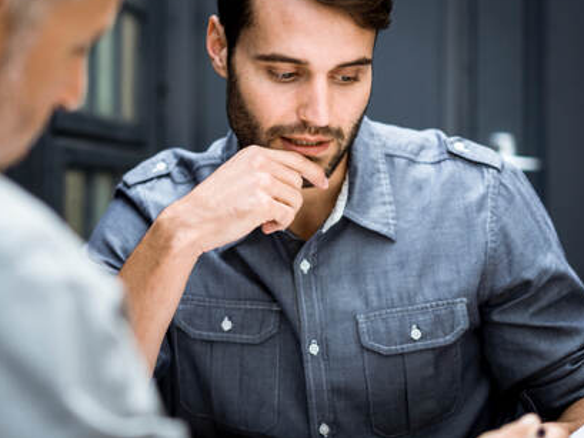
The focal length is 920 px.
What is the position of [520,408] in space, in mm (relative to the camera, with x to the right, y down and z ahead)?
(364, 302, 1469)

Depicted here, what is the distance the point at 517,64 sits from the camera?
2656 millimetres

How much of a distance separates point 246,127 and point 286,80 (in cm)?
11

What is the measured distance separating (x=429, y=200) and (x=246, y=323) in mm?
339

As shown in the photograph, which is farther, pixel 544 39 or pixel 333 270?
pixel 544 39

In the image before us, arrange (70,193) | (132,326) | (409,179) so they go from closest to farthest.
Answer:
(132,326), (409,179), (70,193)

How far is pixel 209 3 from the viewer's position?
2.79 meters

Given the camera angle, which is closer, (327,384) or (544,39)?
(327,384)

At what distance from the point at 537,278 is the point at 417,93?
55.7 inches

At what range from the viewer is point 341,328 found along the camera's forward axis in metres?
1.34

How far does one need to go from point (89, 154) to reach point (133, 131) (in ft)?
1.11

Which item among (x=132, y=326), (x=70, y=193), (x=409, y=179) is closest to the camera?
(x=132, y=326)

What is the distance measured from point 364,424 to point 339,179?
15.2 inches

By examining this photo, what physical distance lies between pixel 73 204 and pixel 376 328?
1183 millimetres

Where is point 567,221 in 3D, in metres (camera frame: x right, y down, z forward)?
(0.77, 0.01, 2.56)

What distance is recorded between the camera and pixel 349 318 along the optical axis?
1341mm

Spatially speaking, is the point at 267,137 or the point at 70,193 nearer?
the point at 267,137

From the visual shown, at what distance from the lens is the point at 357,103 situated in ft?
4.63

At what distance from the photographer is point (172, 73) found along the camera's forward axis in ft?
9.24

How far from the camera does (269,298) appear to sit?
4.52 ft

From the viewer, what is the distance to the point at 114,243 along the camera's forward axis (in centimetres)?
144

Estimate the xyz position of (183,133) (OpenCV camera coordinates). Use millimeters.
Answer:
(-333, -263, 2806)

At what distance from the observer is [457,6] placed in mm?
2676
